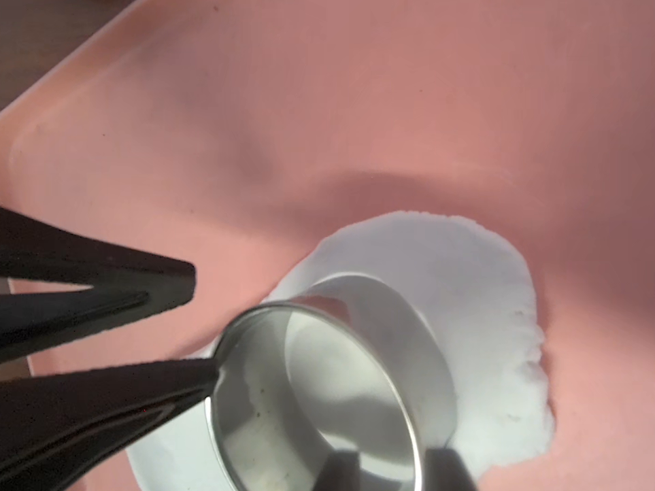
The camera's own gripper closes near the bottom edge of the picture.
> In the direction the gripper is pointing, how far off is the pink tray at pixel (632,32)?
~0.066 metres
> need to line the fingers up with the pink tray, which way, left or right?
Right
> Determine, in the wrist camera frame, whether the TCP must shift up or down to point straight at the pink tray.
Up
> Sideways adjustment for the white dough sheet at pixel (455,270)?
0.030 metres right
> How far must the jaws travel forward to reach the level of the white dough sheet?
~0.062 metres
